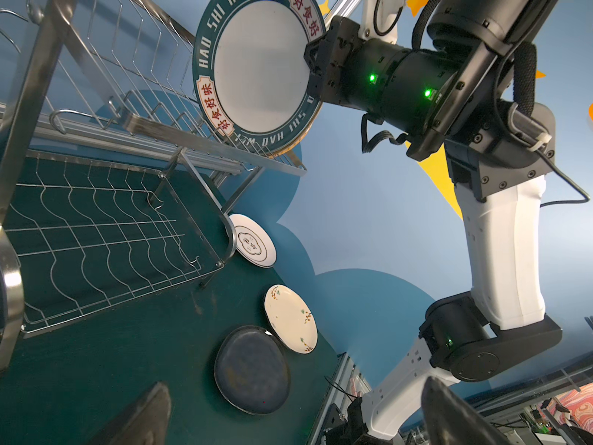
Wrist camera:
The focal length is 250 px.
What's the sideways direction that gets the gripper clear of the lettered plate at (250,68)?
right
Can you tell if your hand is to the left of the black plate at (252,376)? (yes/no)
No
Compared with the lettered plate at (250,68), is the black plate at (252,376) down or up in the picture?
down
